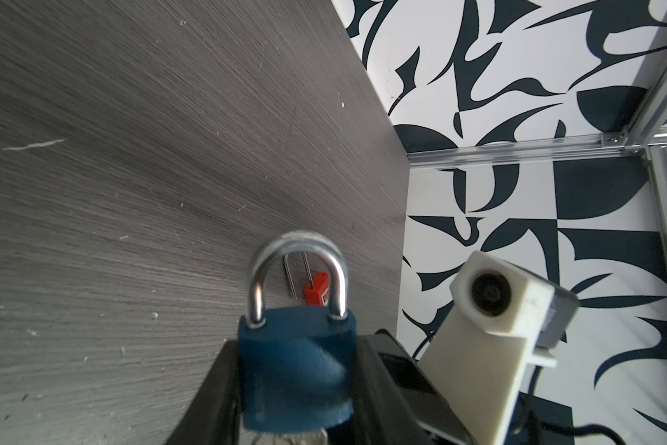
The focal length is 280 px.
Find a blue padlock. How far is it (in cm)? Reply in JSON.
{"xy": [296, 343], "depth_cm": 8.1}
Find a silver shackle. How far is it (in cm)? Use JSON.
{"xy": [296, 240], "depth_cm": 8.1}
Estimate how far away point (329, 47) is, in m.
0.384
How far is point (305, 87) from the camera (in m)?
0.336
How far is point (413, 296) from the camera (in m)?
0.689
